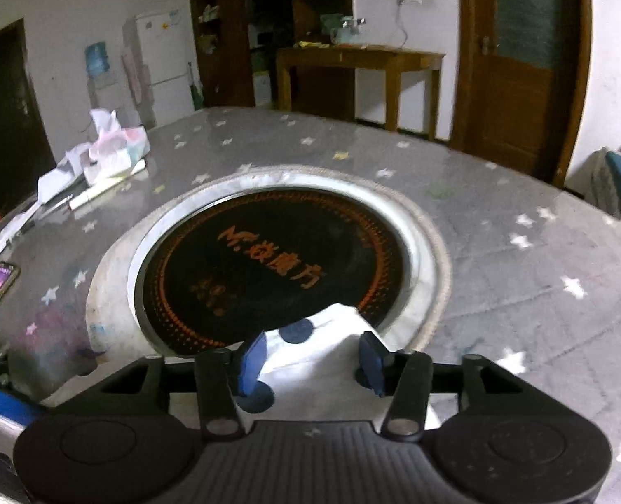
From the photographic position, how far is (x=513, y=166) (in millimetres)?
1840

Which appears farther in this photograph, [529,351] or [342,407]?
[529,351]

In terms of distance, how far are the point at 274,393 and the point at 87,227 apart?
0.342 meters

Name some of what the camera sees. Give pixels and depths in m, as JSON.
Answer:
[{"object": "garment", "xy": [329, 341], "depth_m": 0.142}, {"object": "door", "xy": [518, 61], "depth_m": 1.400}, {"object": "tissue pack", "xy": [106, 147], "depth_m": 0.360}, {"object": "wooden side table", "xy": [364, 58], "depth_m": 1.247}, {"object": "cooktop", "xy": [270, 266], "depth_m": 0.244}]

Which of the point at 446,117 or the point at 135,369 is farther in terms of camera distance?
the point at 446,117

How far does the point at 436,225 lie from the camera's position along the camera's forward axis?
0.888 ft

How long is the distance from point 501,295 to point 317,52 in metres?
1.621

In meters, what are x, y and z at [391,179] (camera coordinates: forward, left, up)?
(0.341, -0.094, 0.085)

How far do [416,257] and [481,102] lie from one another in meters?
2.183

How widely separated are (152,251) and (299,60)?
1624mm

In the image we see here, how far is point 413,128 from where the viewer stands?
6.804 ft

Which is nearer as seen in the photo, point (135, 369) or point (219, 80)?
point (135, 369)

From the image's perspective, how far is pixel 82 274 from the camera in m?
0.244

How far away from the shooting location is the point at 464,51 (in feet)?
4.855

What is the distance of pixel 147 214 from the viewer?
1.049 ft

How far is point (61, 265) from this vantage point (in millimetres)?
257

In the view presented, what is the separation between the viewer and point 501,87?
62.61 inches

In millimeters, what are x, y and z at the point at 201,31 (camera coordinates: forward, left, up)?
(2917, 1357, 2780)
